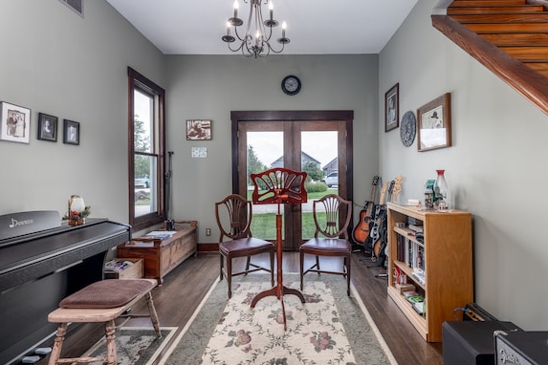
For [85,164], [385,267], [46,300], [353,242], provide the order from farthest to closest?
1. [353,242]
2. [385,267]
3. [85,164]
4. [46,300]

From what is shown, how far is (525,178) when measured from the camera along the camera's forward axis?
158 cm

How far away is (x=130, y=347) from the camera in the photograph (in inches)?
82.0

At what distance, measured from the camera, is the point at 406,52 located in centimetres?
333

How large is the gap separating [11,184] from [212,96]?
2947 millimetres

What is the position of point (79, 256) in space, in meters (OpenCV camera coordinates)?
(-1.26, 0.48, 1.93)

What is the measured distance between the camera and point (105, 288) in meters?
1.91

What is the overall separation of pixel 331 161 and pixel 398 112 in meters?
1.30

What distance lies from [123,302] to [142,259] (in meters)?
1.60

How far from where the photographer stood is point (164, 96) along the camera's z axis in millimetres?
4505

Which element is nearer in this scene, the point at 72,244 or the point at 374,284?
the point at 72,244

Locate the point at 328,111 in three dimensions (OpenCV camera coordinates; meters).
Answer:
(0.88, -1.15, 4.51)

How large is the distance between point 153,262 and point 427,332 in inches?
109

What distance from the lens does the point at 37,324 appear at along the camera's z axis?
7.14 ft

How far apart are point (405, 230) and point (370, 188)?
196 centimetres

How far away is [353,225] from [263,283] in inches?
76.5

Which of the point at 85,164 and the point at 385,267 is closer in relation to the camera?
the point at 85,164

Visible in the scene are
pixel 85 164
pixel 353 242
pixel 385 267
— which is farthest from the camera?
pixel 353 242

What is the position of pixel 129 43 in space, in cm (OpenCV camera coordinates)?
(-180, -174, 361)

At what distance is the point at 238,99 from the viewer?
4.55 meters

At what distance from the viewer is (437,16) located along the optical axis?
214cm

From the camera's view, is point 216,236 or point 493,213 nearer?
point 493,213

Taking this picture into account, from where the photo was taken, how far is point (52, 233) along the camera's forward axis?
2069 millimetres
